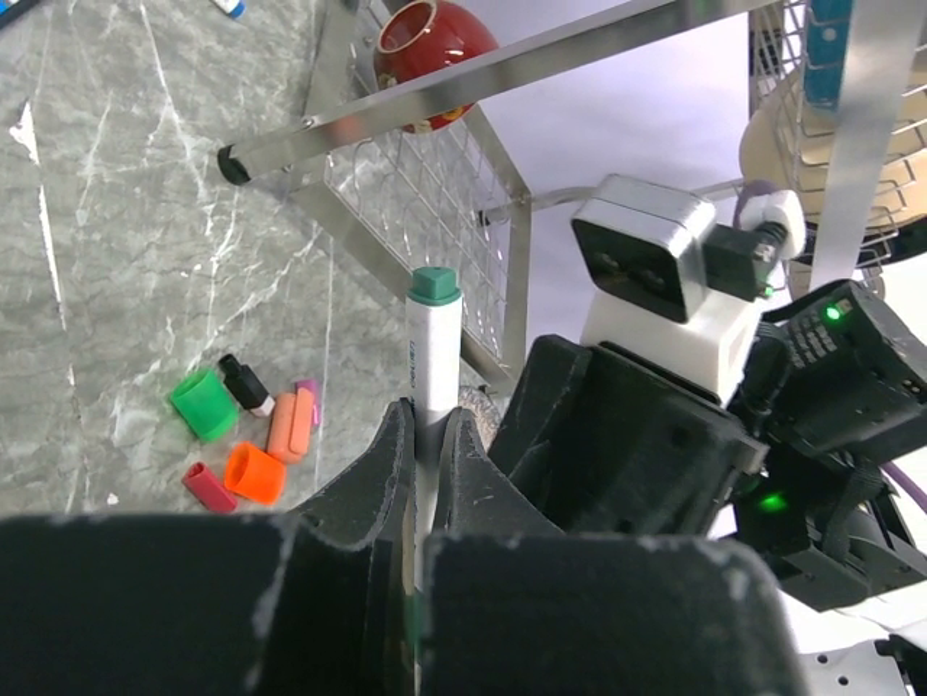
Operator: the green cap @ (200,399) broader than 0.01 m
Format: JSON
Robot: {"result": true}
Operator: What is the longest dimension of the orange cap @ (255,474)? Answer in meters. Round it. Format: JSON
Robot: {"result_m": 0.03}
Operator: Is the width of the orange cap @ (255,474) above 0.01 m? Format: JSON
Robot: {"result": true}
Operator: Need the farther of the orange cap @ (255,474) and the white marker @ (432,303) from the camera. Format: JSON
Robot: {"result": "orange cap"}
